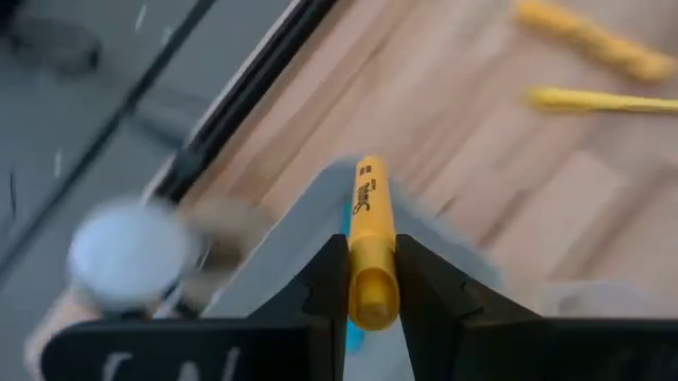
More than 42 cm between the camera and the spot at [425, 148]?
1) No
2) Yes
1)
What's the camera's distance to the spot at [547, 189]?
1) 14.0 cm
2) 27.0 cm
2)
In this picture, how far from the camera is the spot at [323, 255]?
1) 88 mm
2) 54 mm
1)
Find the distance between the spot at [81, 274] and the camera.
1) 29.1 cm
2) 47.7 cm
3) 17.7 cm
3)
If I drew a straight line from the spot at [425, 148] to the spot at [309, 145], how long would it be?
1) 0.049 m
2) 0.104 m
2)
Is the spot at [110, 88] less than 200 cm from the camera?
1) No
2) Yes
2)
